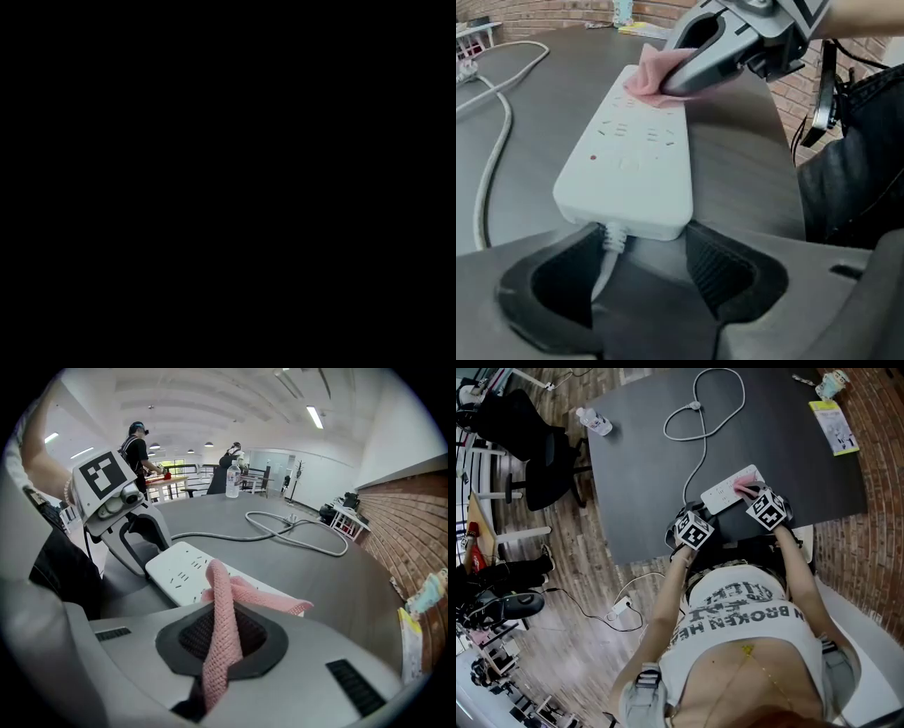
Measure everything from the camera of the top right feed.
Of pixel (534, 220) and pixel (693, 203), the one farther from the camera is pixel (693, 203).
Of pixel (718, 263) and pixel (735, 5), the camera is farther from pixel (735, 5).
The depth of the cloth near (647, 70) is 13.0 cm.
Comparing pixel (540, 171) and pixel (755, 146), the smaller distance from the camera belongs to pixel (540, 171).
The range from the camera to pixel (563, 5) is 54.8 cm.
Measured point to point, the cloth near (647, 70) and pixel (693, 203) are 11.9 cm apart.
